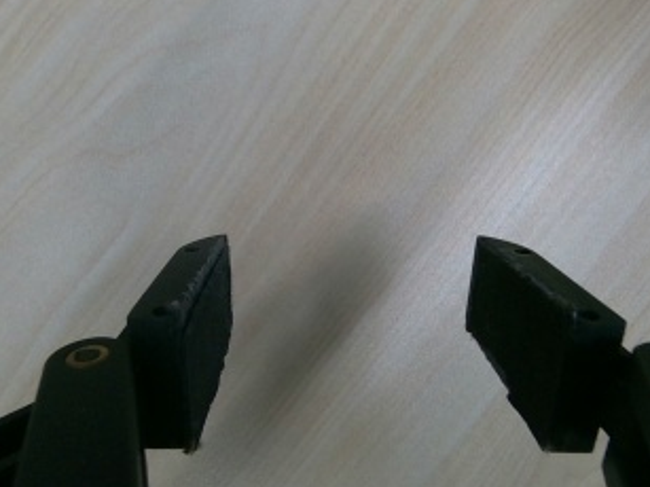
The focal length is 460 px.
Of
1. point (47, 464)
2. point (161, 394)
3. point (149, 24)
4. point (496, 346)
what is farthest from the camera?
point (149, 24)

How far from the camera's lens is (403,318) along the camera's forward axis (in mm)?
144

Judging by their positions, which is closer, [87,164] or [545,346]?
[545,346]

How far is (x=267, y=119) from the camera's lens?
0.455ft

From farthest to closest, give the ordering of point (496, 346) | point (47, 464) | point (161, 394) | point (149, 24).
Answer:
point (149, 24), point (496, 346), point (161, 394), point (47, 464)

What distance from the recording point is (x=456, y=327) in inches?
5.71

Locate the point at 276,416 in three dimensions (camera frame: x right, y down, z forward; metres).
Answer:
(-0.015, 0.053, 0.142)

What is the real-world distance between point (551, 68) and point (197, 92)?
110 millimetres

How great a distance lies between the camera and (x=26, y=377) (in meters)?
0.136

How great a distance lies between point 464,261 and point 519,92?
0.055m

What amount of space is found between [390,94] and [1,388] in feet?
0.486

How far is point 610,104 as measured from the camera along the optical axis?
0.146 m

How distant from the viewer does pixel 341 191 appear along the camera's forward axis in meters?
0.141

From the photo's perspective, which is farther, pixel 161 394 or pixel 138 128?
pixel 138 128

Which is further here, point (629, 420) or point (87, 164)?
point (87, 164)

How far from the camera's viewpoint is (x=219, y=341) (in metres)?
0.088

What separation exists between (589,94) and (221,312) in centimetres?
13.2

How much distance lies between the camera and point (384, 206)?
14.2cm

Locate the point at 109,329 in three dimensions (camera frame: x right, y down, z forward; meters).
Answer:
(-0.065, 0.026, 0.137)

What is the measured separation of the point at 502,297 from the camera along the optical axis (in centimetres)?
9.0

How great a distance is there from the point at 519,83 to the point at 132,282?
13.4 centimetres

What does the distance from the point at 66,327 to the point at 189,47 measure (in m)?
0.092

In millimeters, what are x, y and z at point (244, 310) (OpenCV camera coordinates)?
(-25, 20, 140)
